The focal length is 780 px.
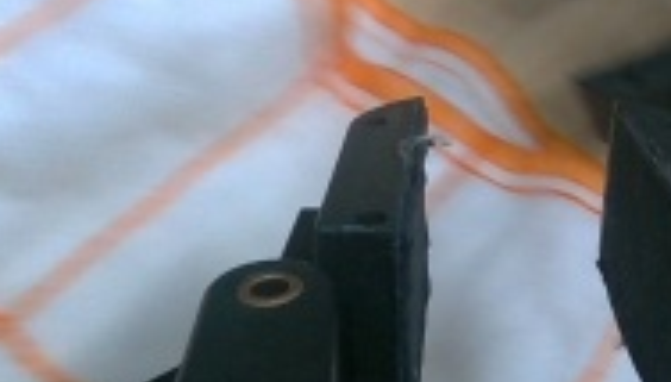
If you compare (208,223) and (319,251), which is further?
(208,223)

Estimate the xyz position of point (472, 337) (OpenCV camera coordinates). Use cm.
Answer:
(3.0, 3.1, 16.5)

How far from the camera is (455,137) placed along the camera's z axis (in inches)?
7.48

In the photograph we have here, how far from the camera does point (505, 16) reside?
0.213 metres

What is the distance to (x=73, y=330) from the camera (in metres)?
0.155

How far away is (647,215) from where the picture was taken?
84 mm

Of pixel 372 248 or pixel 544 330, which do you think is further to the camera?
pixel 544 330

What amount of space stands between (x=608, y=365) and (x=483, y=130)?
0.209ft

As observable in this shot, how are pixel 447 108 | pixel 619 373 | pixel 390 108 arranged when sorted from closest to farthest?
1. pixel 390 108
2. pixel 619 373
3. pixel 447 108

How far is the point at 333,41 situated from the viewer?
194 mm

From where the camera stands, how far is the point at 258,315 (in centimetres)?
7.1

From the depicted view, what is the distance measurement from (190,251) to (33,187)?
0.032 metres

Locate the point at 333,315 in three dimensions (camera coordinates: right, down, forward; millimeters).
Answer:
(0, 11, 70)

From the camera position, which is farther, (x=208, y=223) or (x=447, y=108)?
(x=447, y=108)

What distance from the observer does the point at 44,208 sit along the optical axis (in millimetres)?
164

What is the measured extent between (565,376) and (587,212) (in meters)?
0.042

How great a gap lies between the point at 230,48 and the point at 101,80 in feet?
0.092

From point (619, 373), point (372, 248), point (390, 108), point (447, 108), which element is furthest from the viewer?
point (447, 108)

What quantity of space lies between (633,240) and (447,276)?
0.274 feet

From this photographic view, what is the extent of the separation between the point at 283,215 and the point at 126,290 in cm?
3.5

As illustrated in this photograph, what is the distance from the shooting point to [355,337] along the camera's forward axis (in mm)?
78

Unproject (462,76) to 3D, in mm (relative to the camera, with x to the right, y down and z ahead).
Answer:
(33, -30, 199)

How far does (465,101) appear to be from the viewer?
196mm
